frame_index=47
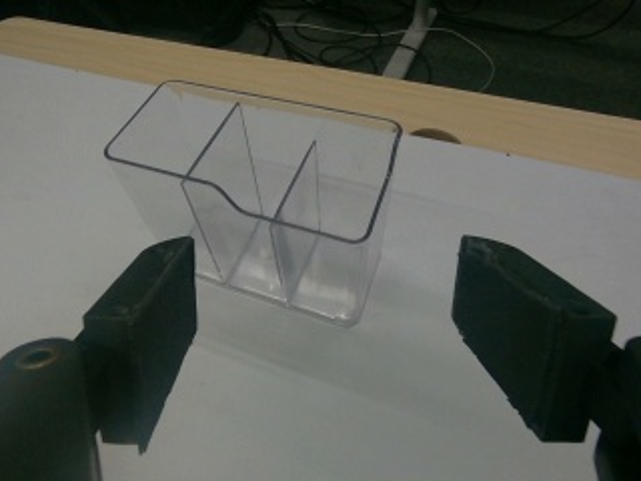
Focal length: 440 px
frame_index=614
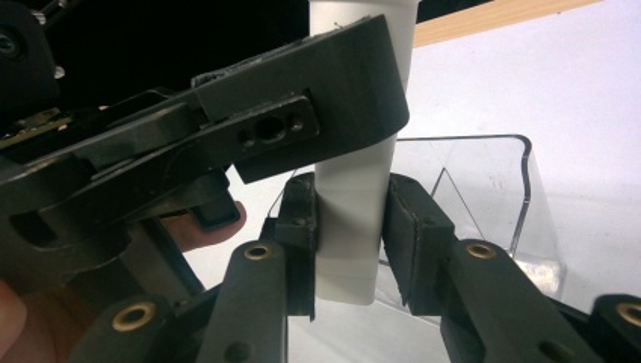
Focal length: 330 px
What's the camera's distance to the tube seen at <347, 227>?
90 mm
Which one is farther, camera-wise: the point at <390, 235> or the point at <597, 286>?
the point at <597, 286>
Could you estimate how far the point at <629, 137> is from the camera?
197 mm
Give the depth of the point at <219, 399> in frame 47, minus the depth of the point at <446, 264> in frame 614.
158 mm
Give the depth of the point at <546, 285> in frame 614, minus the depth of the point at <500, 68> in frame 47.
-1221 mm
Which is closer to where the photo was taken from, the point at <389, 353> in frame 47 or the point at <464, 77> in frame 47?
the point at <389, 353> in frame 47
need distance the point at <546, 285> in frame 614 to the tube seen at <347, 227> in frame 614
152 mm
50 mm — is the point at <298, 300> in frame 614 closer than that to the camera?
no
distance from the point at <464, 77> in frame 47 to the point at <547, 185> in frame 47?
1211 mm
